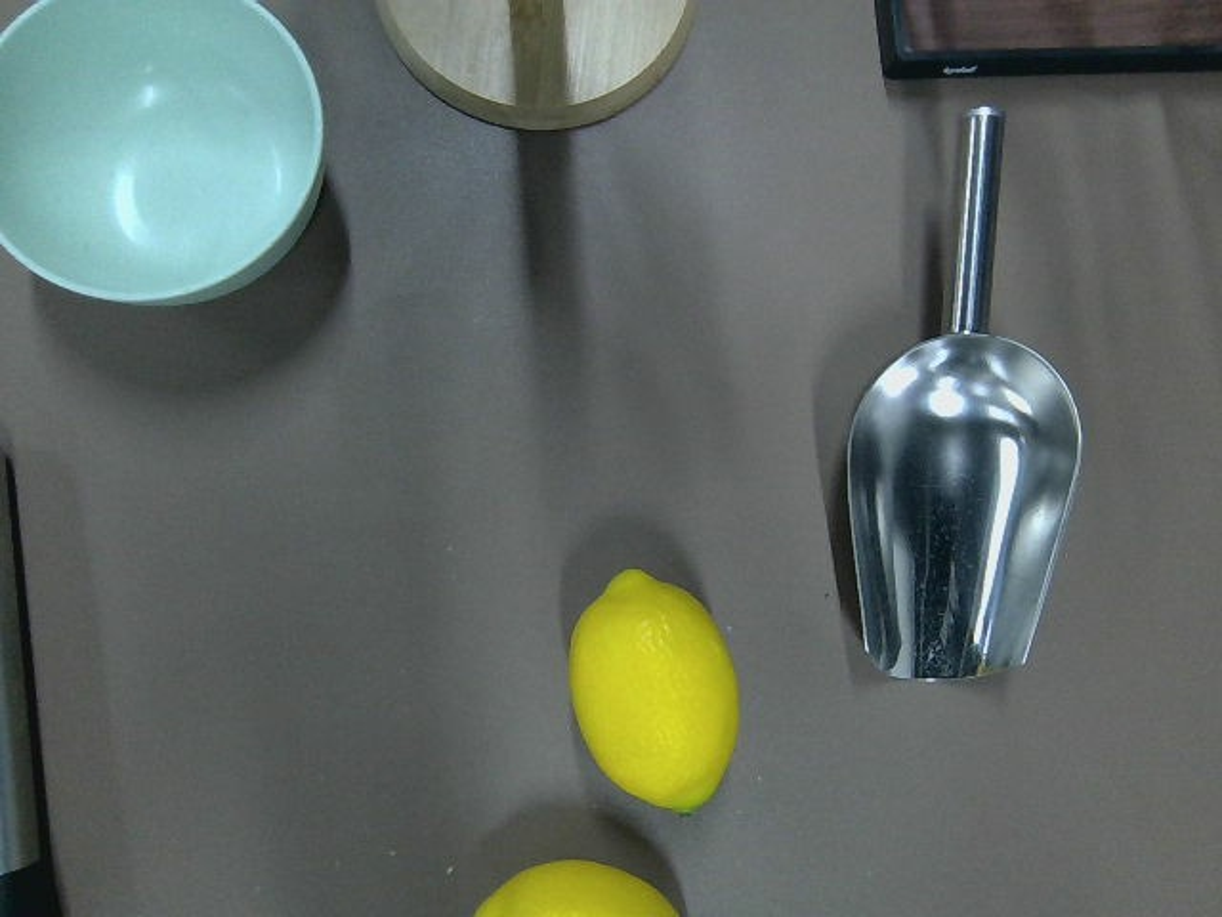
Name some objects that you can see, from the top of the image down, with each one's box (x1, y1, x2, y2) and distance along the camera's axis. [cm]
light green bowl: [0, 0, 323, 304]; 38.3 cm
round wooden stand: [378, 0, 695, 130]; 39.9 cm
metal scoop: [848, 107, 1081, 680]; 36.9 cm
black and silver object: [0, 458, 59, 917]; 34.1 cm
yellow lemon: [569, 569, 739, 814]; 31.9 cm

